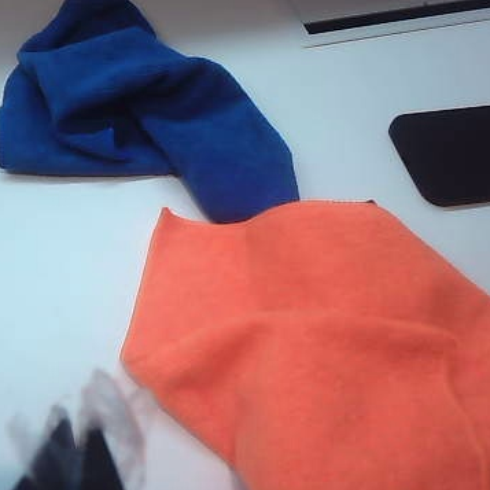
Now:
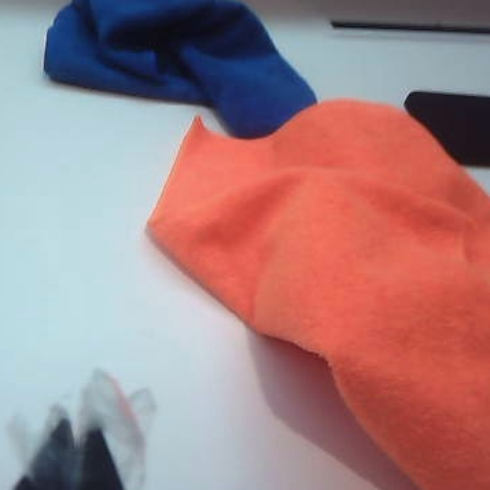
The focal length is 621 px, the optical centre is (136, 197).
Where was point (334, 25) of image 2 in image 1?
[309, 29]
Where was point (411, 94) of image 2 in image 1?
[396, 118]
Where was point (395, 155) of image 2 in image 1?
[372, 269]
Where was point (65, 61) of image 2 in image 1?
[19, 152]
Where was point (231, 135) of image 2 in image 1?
[202, 214]
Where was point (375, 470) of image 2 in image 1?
out of view
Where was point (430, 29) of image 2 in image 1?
[417, 13]
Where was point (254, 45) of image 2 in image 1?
[221, 98]
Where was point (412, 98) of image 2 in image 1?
[398, 123]
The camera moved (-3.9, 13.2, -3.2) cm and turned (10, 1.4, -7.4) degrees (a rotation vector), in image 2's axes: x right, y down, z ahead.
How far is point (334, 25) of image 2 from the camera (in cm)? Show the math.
In image 1: (309, 29)
Lens distortion: small
Corrected for the turn = (309, 29) rotated by (-10, -1.4, 7.4) degrees = (301, 163)
Shift in y = 163 - 25 = 138 px
Pixels from centre = 163 - 197 = -34 px
Depth = (focal length * move down - pixels from centre * move ahead) / shift = (621 * 13.2 - (-34) * (-3.2)) / 138 = (8197.2 - 108.8) / 138 = 8088.4 / 138 = 58.6 cm
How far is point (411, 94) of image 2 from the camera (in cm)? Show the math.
In image 1: (396, 118)
Lens distortion: small
Corrected for the turn = (396, 118) rotated by (-10, -1.4, 7.4) degrees = (379, 260)
Shift in y = 260 - 94 = 166 px
Pixels from centre = 260 - 197 = 63 px
Depth = (focal length * move down - pixels from centre * move ahead) / shift = (621 * 13.2 - 63 * (-3.2)) / 166 = (8197.2 - (-201.6)) / 166 = 8398.8 / 166 = 50.6 cm
